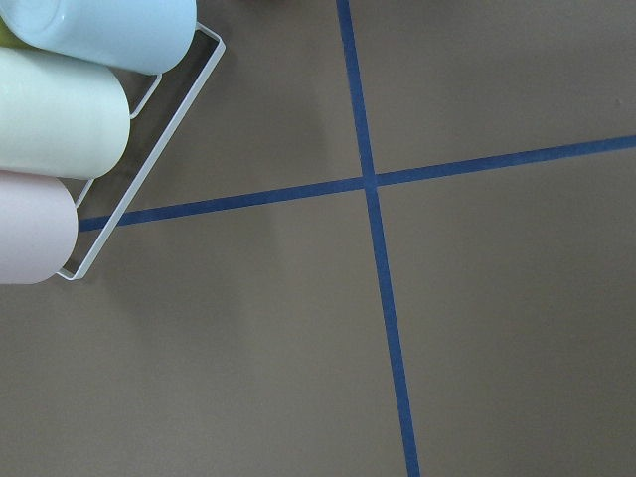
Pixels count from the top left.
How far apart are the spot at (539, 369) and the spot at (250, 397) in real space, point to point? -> 24 centimetres
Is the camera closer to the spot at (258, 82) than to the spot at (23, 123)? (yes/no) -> No
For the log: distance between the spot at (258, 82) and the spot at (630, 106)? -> 30 centimetres
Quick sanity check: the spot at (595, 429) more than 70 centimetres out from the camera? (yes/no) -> No
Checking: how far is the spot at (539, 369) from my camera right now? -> 38 centimetres
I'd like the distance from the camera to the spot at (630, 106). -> 37 centimetres
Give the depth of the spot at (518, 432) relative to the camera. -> 38 centimetres
